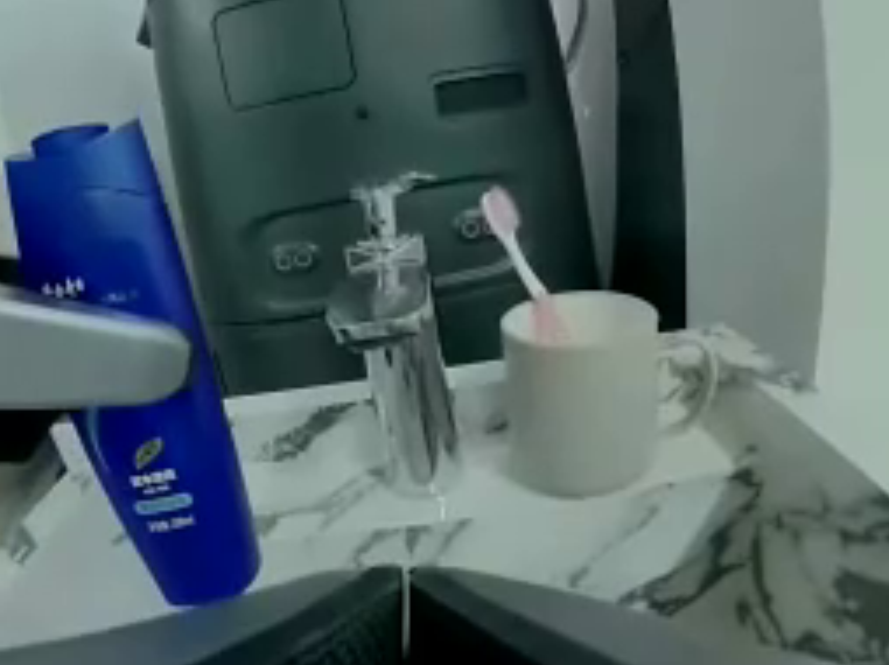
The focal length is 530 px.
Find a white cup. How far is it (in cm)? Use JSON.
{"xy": [593, 386], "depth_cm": 25.0}
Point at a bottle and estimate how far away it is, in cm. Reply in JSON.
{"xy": [187, 474], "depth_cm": 16.5}
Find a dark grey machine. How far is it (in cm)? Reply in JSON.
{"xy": [337, 64], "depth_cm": 58.3}
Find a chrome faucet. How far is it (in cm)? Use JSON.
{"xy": [397, 351], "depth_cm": 27.7}
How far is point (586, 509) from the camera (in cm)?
27.3
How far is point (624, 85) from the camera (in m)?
0.81
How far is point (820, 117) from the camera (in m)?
0.31
